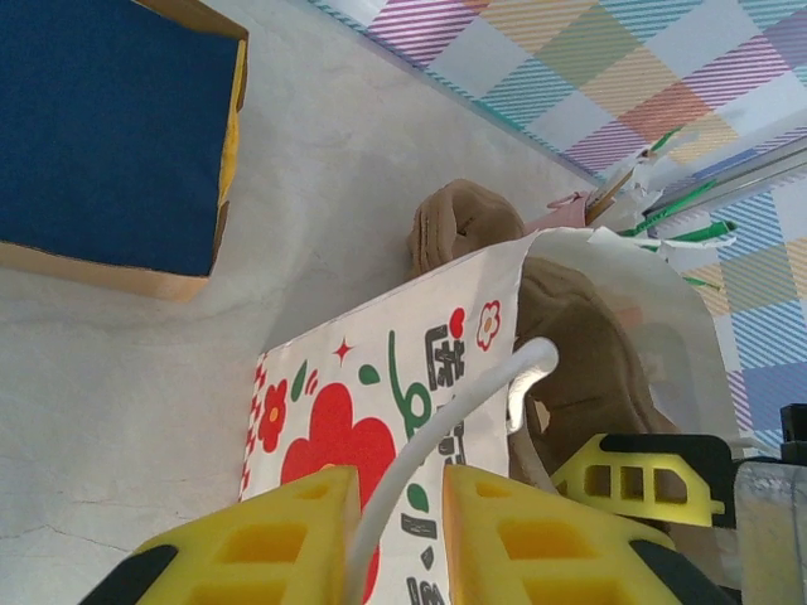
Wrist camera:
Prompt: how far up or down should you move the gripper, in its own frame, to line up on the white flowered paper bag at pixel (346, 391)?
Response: Down: 2.1 in

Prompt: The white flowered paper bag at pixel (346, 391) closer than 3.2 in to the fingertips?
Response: Nope

